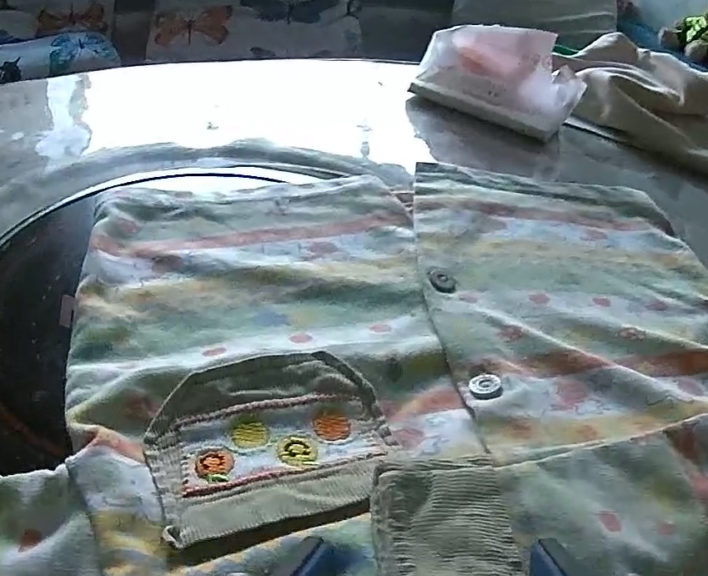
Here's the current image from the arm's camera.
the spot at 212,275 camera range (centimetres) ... 27.8
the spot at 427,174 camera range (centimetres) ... 37.4
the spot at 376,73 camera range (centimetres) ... 54.9
